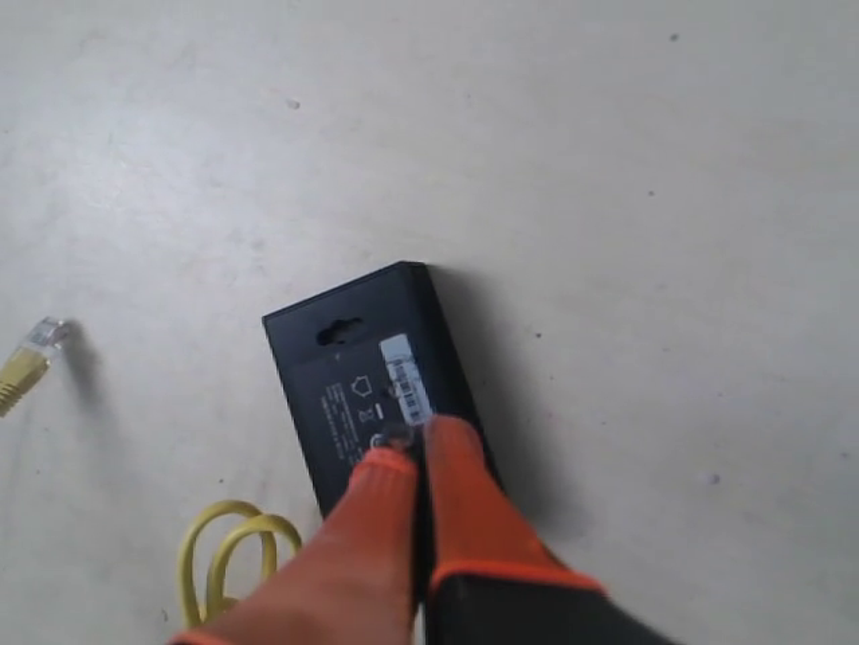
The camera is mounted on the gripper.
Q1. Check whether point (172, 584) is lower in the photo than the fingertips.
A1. Yes.

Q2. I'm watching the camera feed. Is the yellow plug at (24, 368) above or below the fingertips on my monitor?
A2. In the picture, the yellow plug at (24, 368) is above the fingertips.

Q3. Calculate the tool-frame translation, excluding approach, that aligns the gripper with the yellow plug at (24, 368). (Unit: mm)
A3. It's 149 mm left and 42 mm down.

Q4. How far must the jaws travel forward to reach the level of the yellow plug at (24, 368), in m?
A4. That'd be 0.13 m.

